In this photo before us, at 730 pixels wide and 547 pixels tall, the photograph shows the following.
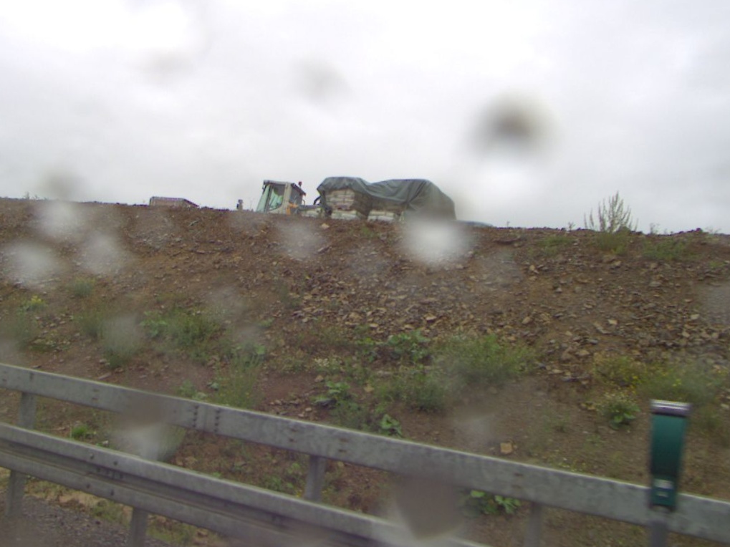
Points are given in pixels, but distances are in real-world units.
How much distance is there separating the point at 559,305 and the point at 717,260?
286 centimetres

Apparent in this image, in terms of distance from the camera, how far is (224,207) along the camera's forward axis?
61.1 feet

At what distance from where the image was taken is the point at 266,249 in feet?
50.4

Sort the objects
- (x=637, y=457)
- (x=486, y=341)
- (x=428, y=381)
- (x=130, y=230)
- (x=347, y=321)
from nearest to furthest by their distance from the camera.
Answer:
1. (x=637, y=457)
2. (x=428, y=381)
3. (x=486, y=341)
4. (x=347, y=321)
5. (x=130, y=230)

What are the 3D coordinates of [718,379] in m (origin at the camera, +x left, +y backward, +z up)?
(-4.23, -9.00, -1.26)

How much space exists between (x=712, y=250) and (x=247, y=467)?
8.98m

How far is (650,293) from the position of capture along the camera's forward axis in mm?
11557

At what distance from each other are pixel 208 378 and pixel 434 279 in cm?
457

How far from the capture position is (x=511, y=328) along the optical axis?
11.2 meters

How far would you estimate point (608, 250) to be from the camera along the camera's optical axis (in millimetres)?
13324

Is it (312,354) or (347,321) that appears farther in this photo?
(347,321)

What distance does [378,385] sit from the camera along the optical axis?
379 inches

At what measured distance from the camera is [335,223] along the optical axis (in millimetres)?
16730

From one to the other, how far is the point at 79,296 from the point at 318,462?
1176 centimetres

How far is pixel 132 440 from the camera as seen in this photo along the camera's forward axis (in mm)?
8680

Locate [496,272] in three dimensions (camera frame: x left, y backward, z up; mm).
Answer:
(-2274, -12885, -1)

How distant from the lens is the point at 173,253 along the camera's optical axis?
16.1 m

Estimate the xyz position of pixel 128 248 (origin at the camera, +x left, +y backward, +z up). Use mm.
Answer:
(5699, -16642, 595)

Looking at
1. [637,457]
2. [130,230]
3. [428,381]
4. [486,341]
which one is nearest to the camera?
[637,457]

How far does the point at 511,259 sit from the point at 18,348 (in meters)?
9.09

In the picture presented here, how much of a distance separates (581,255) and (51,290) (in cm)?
1078

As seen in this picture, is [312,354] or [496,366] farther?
[312,354]

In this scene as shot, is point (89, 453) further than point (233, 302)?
No
